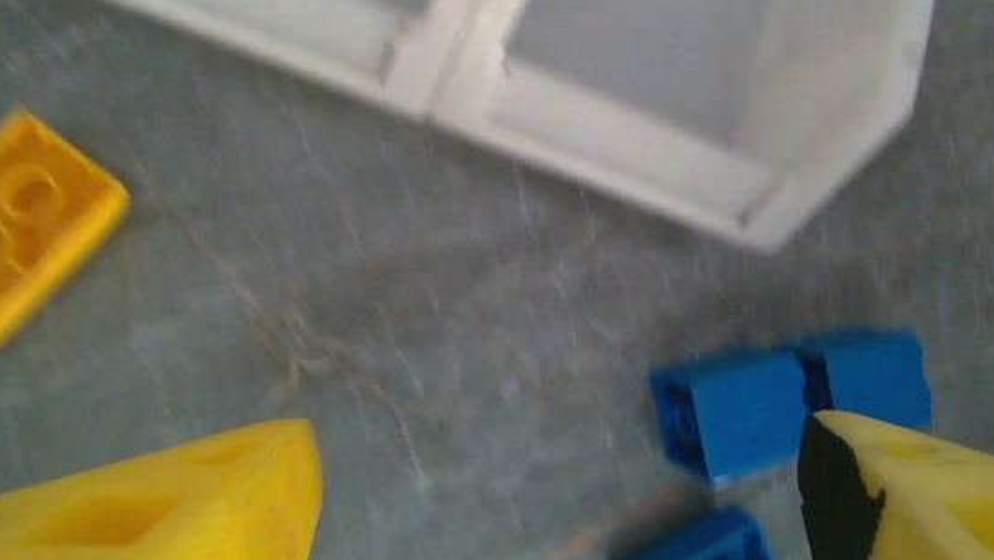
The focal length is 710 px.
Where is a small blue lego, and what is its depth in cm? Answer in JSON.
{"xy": [732, 408], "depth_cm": 22.2}
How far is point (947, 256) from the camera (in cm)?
29.2
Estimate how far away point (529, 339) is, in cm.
23.8
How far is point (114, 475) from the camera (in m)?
0.07
